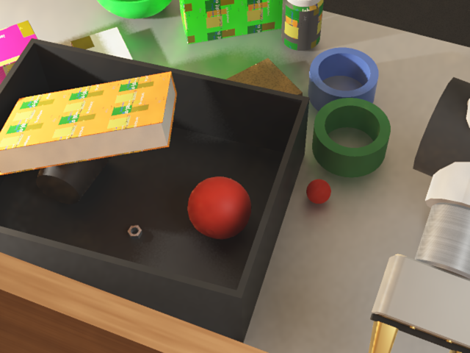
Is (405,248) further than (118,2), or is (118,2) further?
(118,2)

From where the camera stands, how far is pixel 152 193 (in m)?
1.023

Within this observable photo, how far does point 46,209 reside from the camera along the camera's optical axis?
101.1 centimetres

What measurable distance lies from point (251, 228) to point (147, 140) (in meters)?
0.204

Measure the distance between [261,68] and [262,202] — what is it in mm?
233

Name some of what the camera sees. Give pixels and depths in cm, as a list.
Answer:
- nut [133, 229]: 98.5 cm

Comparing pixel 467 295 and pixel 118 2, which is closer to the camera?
pixel 467 295

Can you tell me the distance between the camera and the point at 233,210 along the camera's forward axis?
921 millimetres

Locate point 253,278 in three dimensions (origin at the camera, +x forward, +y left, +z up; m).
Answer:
(0.852, -0.021, -0.117)

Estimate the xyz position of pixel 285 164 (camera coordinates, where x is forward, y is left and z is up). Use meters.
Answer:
(0.901, -0.061, 0.015)

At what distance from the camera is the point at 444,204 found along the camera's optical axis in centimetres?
67.7

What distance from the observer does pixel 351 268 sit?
95.1 centimetres

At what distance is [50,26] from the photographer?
1229 millimetres

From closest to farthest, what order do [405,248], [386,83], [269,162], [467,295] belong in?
[467,295], [405,248], [269,162], [386,83]

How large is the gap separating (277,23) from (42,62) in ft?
1.247

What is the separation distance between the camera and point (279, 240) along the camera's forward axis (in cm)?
97.8

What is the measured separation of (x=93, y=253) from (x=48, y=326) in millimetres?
410

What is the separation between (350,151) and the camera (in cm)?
100.0
